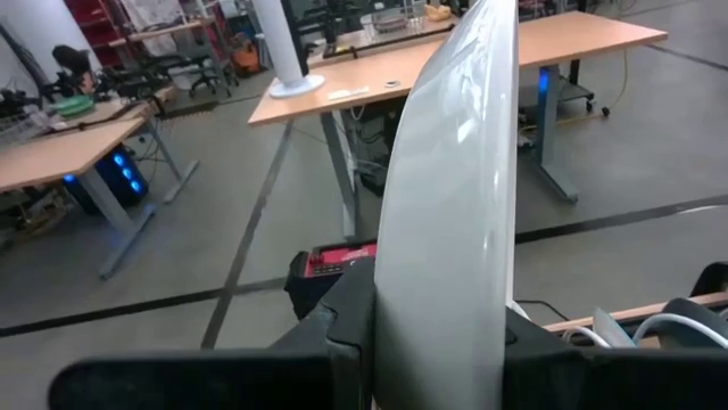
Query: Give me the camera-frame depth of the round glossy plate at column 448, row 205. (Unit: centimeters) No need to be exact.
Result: Looks like 7 centimeters.
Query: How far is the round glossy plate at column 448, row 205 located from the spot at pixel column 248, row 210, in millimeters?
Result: Looks like 2534 millimeters.
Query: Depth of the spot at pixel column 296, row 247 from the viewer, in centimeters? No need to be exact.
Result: It's roughly 205 centimeters from the lens.
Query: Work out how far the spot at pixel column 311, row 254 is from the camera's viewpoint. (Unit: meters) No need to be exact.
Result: Looks like 1.38 meters.
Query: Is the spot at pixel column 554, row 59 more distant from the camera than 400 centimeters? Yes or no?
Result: no
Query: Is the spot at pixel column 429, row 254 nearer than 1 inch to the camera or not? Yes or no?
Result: no
